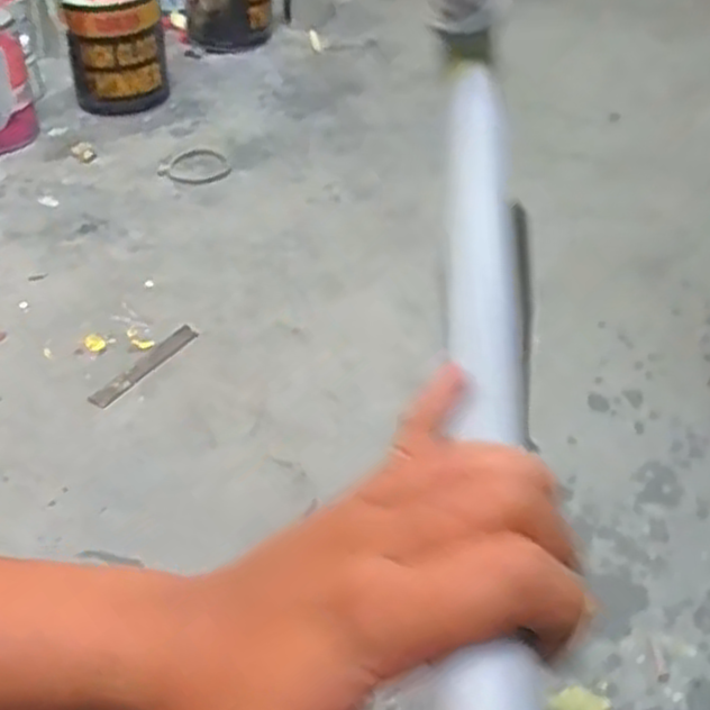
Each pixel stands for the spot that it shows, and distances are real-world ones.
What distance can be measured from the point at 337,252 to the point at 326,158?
30.6 cm

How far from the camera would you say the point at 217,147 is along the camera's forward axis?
1508 millimetres

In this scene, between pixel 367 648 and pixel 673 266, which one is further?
pixel 673 266

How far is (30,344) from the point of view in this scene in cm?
109.4

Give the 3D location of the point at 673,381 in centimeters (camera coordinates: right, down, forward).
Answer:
(37.0, 3.8, 107.2)

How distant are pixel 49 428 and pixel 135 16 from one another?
2.831 ft

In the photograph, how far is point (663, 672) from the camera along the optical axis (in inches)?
29.99

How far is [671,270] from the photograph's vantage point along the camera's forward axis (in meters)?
1.246

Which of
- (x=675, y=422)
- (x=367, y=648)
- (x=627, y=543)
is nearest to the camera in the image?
(x=367, y=648)

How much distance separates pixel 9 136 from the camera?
4.891 feet

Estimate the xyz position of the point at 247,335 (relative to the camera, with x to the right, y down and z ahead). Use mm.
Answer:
(-144, -24, 1123)

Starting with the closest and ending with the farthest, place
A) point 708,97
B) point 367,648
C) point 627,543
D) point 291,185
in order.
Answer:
point 367,648, point 627,543, point 291,185, point 708,97

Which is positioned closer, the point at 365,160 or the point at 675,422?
the point at 675,422

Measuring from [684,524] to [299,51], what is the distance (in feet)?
4.400

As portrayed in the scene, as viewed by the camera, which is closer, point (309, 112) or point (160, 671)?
point (160, 671)

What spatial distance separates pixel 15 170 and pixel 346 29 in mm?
797

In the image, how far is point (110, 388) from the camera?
1041 mm

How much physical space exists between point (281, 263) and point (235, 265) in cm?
6.6

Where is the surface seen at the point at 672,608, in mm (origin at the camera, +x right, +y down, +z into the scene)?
(295, 242, 823)

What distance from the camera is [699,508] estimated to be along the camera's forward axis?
92.5 centimetres

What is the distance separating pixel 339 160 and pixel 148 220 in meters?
0.338

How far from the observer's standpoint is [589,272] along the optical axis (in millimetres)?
1243

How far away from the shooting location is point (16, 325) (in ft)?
3.703
